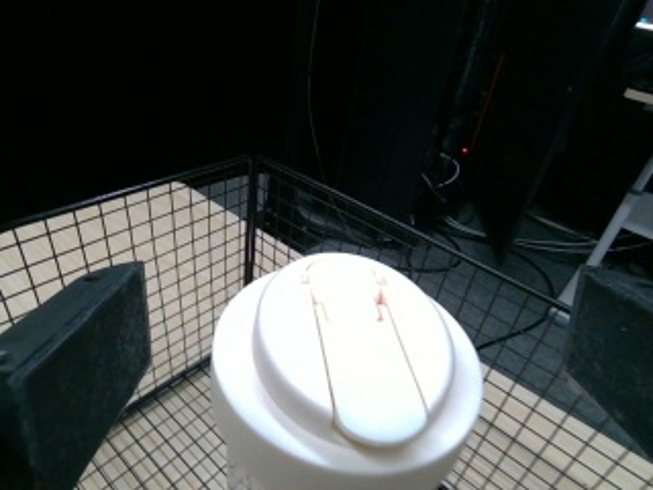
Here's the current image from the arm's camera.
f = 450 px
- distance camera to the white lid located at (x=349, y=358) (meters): 0.13
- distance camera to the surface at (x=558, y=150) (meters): 1.43
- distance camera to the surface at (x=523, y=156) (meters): 1.50
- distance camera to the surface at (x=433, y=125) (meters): 1.47
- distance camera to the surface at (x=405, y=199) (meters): 1.64
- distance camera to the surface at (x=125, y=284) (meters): 0.08
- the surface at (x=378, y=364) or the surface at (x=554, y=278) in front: surface at (x=378, y=364)
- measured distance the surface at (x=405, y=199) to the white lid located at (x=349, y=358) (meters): 1.55
